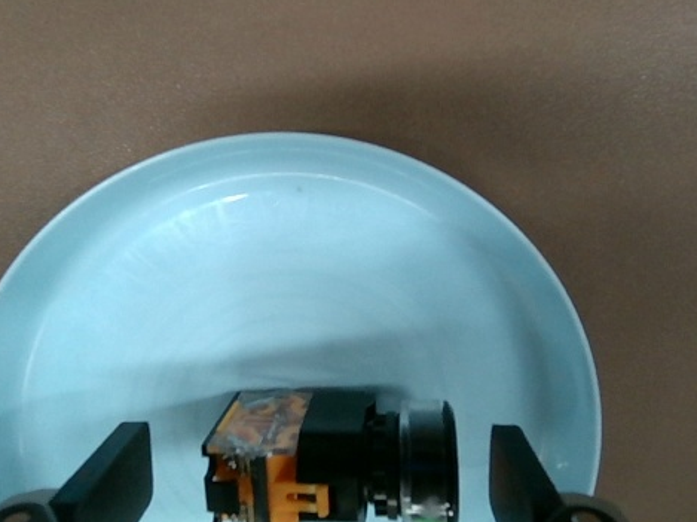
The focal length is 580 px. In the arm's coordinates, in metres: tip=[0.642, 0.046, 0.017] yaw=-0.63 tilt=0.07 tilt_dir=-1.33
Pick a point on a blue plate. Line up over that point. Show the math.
Blue plate: at (101, 293)
Where the gripper would land: (320, 456)
Gap right in the image ≈ -0.062 m
Gap up in the image ≈ 0.046 m
Image right, in the arm's axes = (cos(yaw), sin(yaw)) = (cos(-0.63), sin(-0.63)) = (0.808, -0.589)
Image up, in the arm's axes = (-sin(yaw), cos(yaw)) = (0.589, 0.808)
Move = gap right · image right + gap up · image up = -0.062 · (0.808, -0.589) + 0.046 · (0.589, 0.808) = (-0.023, 0.074) m
Goal = tip + move = (0.642, 0.046) + (-0.023, 0.074) = (0.619, 0.120) m
Length of the move = √((-0.023)² + 0.074²) = 0.077 m
Already lined up (within 0.02 m)? 0.077 ≥ 0.02, so no
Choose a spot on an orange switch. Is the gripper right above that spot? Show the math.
Orange switch: at (324, 463)
Where the gripper would land: (320, 456)
Gap right in the image ≈ 0.002 m
Gap up in the image ≈ 0.006 m
Image right, in the arm's axes = (cos(yaw), sin(yaw)) = (cos(-0.63), sin(-0.63)) = (0.808, -0.589)
Image up, in the arm's axes = (-sin(yaw), cos(yaw)) = (0.589, 0.808)
Move = gap right · image right + gap up · image up = 0.002 · (0.808, -0.589) + 0.006 · (0.589, 0.808) = (0.005, 0.004) m
Goal = tip + move = (0.642, 0.046) + (0.005, 0.004) = (0.647, 0.050) m
Length of the move = √(0.005² + 0.004²) = 0.006 m
Lined up (within 0.02 m)? 0.006 < 0.02, so yes
